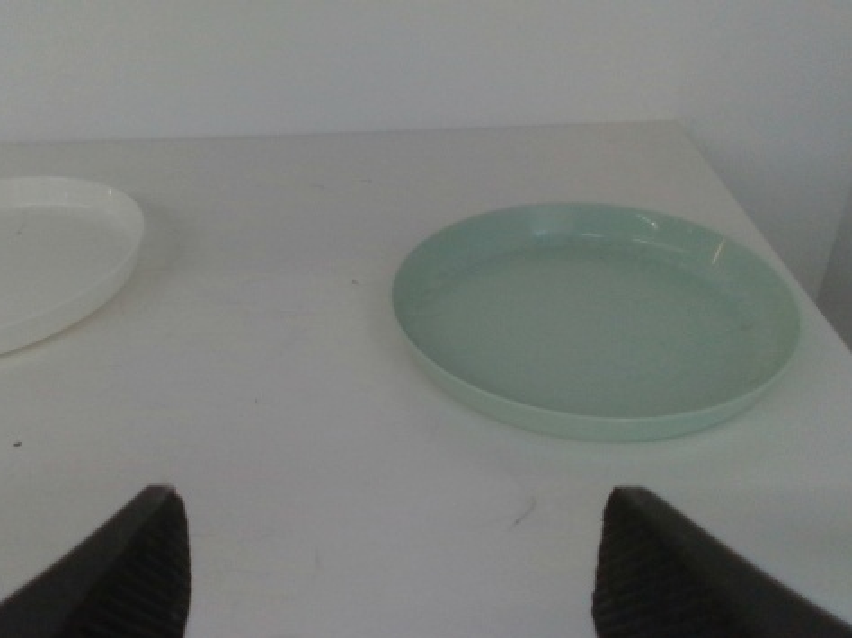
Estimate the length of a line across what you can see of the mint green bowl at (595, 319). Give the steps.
Actual span ≈ 18.4 cm
Edges: (394, 310), (798, 334)
Span in pixels = √((798 − 394)² + (334 − 310)²) = 405 px
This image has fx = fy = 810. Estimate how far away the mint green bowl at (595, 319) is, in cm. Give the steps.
Depth = focal length × actual span ÷ span in pixels = 810 × 18.4 ÷ 405 = 36.8 cm
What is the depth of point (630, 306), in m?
0.411
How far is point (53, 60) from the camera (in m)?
0.594
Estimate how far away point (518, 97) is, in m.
0.596
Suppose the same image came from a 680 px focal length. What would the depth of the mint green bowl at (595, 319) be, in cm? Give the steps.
Depth = focal length × actual span ÷ span in pixels = 680 × 18.4 ÷ 405 = 30.9 cm
